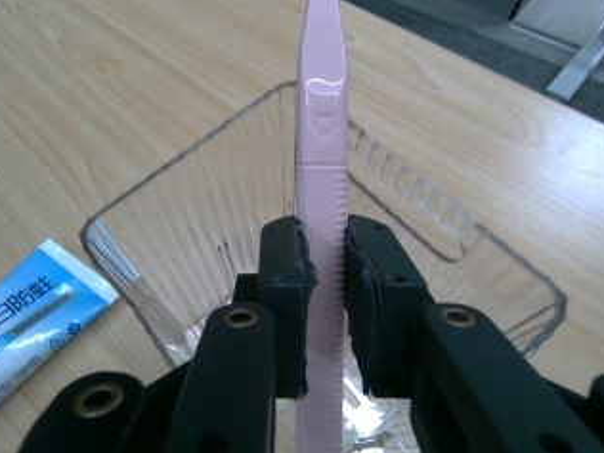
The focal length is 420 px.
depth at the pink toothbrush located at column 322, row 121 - 9.1 centimeters
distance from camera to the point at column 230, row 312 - 7.1 centimeters
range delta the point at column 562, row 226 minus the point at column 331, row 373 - 15.5 centimeters
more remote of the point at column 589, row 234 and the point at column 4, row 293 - The point at column 589, row 234
